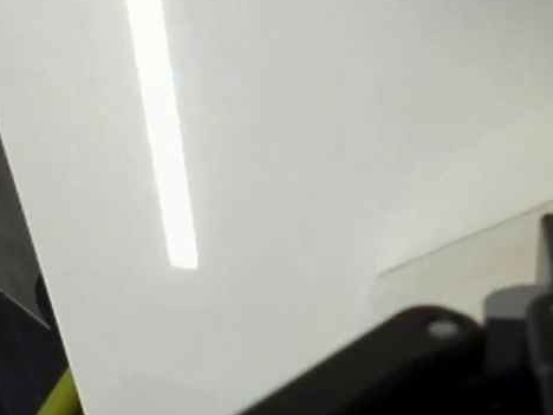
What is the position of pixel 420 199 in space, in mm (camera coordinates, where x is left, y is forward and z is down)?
(-48, 284, -3)

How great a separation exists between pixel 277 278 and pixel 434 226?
0.070 metres

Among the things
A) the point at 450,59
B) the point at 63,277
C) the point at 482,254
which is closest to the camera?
the point at 450,59

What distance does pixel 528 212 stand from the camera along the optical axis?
271 millimetres

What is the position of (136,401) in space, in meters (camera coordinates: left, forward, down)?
(0.062, 0.415, 0.088)

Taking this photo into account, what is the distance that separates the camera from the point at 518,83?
0.244m

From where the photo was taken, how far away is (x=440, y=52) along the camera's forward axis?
246 millimetres

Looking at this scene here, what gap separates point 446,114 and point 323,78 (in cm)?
3.9

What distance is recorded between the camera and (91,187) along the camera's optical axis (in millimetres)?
333

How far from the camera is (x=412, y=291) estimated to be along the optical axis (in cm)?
28.4

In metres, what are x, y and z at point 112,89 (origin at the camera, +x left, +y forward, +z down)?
(0.053, 0.299, -0.040)

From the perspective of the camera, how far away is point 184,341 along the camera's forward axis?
0.374 meters

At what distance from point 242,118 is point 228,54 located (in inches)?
0.93

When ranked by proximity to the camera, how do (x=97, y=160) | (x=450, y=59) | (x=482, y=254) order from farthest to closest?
1. (x=97, y=160)
2. (x=482, y=254)
3. (x=450, y=59)

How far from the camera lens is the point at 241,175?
304 millimetres

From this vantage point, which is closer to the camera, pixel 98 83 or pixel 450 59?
pixel 450 59

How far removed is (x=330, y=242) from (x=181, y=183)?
57 millimetres

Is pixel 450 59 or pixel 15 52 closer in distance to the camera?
pixel 450 59

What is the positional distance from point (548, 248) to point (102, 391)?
0.311 meters

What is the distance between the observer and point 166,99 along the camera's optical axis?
0.963 ft

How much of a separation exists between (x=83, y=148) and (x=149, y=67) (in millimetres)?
50

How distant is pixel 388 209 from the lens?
0.953 ft

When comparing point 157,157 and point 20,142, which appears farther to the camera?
point 20,142
